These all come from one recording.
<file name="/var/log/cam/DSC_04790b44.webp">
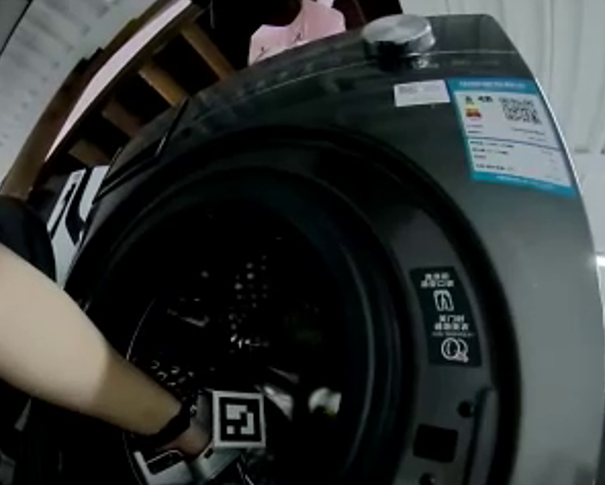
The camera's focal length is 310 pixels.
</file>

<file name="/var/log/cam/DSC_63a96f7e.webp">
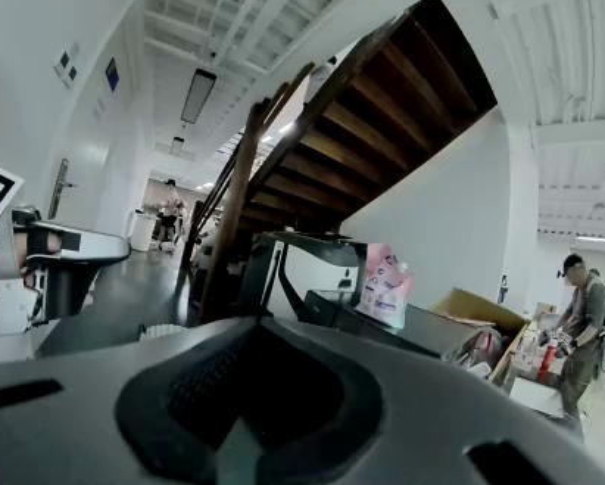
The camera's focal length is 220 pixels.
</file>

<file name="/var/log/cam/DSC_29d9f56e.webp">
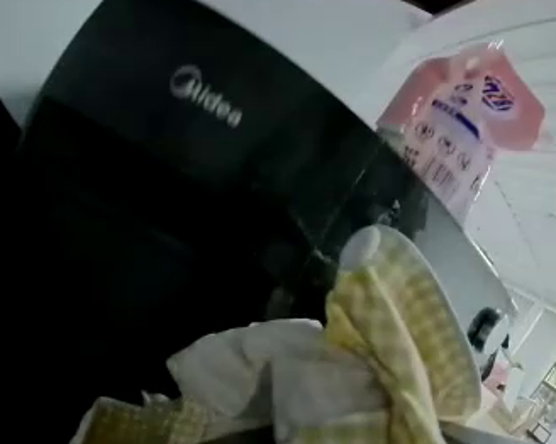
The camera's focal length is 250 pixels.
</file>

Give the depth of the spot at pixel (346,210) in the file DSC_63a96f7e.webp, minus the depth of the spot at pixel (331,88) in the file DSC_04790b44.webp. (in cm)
222.6 cm.

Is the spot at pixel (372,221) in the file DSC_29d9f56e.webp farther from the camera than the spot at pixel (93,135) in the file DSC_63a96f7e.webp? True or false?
False.

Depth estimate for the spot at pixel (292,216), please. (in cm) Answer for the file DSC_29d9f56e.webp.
Around 16.5 cm.

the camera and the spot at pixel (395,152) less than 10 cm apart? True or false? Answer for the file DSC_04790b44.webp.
False.

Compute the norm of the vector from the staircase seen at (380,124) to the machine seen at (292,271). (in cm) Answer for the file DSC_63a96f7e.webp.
Around 135.4 cm.

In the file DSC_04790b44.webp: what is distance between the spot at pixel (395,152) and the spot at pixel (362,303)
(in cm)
Around 10.6 cm.

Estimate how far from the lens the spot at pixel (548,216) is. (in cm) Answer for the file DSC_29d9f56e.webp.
Around 209.2 cm.

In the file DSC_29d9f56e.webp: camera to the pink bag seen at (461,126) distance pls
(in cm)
Around 22.4 cm.

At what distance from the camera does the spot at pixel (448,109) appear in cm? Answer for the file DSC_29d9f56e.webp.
Around 22.9 cm.

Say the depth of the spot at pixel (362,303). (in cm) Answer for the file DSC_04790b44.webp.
Around 18.6 cm.

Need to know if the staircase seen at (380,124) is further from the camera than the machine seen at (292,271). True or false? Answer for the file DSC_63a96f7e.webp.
True.

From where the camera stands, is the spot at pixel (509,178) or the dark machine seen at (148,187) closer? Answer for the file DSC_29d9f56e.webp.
The dark machine seen at (148,187).

